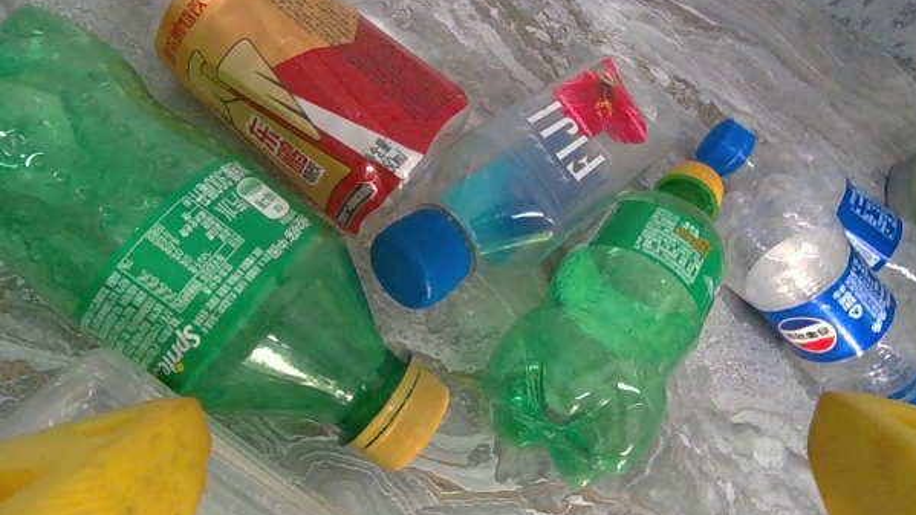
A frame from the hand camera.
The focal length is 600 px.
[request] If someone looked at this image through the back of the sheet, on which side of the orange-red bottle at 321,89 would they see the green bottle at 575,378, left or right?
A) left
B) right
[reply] A) left
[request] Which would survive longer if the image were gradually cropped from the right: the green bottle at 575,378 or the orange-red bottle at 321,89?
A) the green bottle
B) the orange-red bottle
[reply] B) the orange-red bottle
